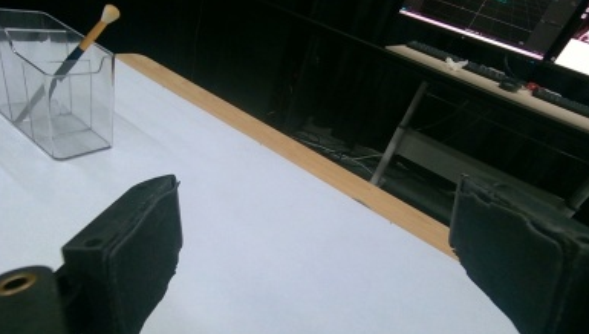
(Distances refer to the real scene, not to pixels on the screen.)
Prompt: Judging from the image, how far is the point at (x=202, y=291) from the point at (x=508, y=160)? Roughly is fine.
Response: I'd say 66 in.

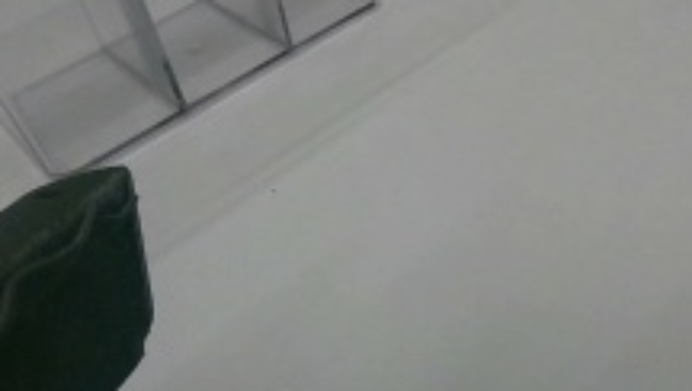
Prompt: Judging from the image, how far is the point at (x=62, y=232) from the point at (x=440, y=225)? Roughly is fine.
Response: I'd say 4 in.

